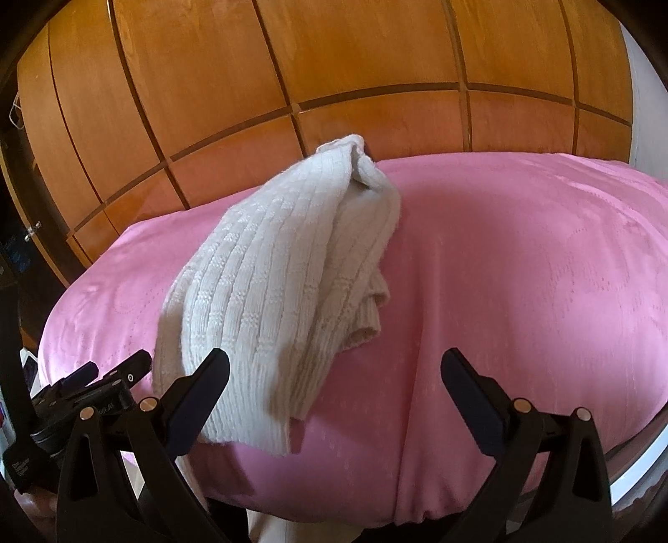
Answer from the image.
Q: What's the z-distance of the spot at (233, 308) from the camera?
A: 18.3 cm
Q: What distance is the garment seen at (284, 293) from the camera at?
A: 18.9 cm
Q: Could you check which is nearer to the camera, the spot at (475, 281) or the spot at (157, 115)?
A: the spot at (475, 281)
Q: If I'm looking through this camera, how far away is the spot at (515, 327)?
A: 17.6 cm
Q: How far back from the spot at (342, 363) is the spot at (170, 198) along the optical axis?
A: 38.9 cm
